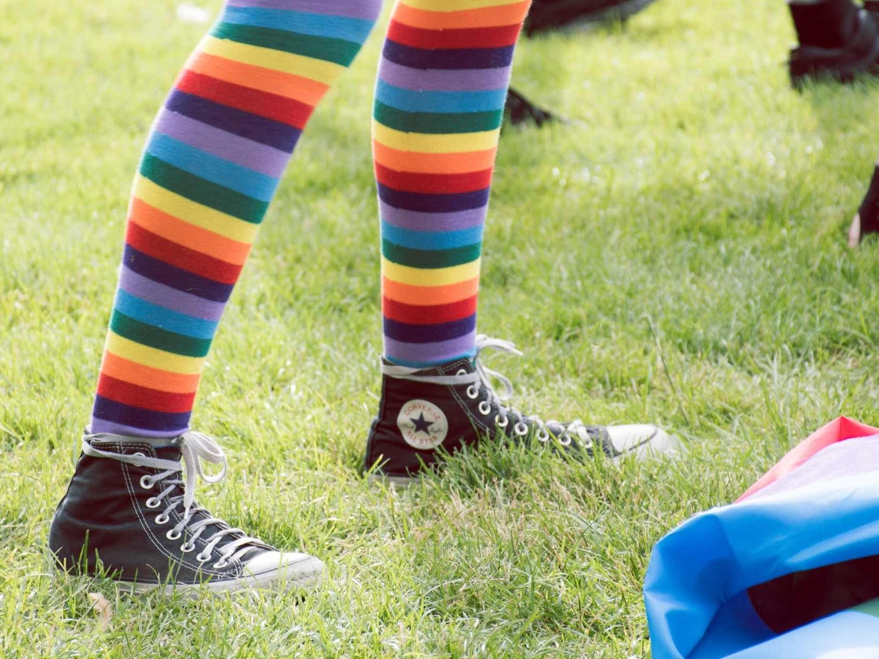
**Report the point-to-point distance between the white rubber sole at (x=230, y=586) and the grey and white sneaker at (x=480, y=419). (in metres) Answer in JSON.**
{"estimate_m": 0.30}

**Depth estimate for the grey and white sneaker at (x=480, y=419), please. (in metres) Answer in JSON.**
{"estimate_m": 1.42}

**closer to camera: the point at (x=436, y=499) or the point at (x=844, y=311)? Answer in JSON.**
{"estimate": "point at (x=436, y=499)"}

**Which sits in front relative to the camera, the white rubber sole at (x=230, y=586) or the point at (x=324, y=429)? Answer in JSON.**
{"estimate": "white rubber sole at (x=230, y=586)"}

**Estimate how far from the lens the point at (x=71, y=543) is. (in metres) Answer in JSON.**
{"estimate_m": 1.23}

